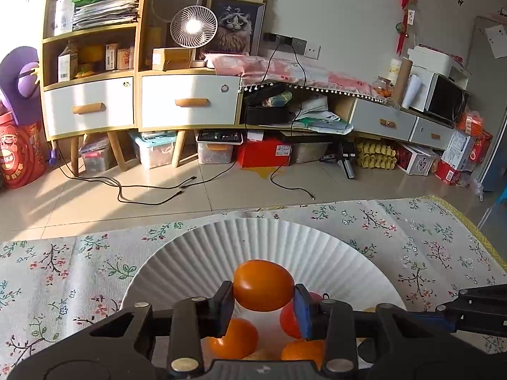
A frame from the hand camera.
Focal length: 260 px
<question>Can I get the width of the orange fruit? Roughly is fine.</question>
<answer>~33 mm</answer>
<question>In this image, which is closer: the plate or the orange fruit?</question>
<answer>the orange fruit</answer>
